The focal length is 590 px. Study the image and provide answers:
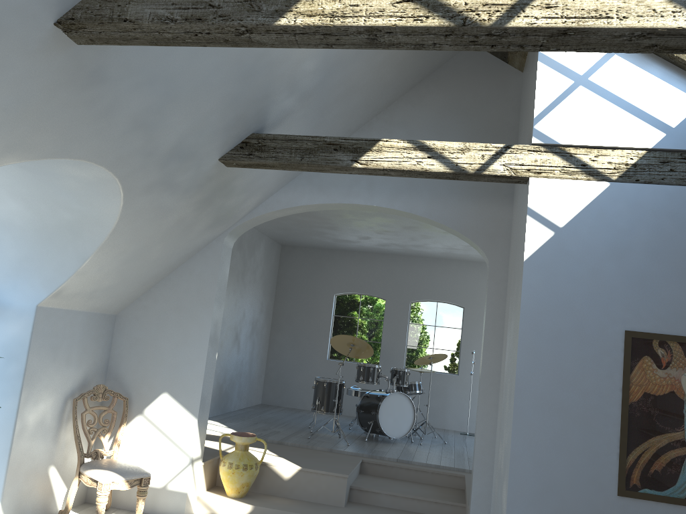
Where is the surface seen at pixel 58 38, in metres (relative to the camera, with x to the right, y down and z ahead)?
(-1.35, -1.04, 2.82)

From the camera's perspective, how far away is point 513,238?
509 centimetres

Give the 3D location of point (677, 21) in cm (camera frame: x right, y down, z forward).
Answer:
(125, -88, 222)

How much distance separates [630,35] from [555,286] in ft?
6.75

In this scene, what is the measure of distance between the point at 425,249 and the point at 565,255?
5.84 metres

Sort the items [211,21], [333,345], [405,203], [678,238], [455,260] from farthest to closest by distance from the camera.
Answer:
[455,260]
[333,345]
[405,203]
[678,238]
[211,21]

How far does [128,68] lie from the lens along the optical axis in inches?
128

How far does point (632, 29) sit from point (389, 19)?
930mm

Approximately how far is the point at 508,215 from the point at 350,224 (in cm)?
334

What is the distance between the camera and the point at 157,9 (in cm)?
264

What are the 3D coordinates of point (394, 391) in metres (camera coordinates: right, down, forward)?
(0.72, 1.86, 8.18)

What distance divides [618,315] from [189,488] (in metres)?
4.08

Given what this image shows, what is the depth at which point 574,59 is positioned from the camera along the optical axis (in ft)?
14.0

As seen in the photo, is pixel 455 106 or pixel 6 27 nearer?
pixel 6 27

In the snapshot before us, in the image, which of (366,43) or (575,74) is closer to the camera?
(366,43)

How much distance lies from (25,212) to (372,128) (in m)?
3.13

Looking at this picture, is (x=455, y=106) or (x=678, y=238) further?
(x=455, y=106)

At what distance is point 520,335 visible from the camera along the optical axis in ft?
13.2

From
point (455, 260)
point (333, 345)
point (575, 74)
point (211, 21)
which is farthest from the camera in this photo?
point (455, 260)

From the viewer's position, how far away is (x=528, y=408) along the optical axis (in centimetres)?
394

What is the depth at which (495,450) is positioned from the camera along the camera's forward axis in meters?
5.09

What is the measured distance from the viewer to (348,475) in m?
6.01

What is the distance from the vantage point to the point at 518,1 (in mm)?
2345
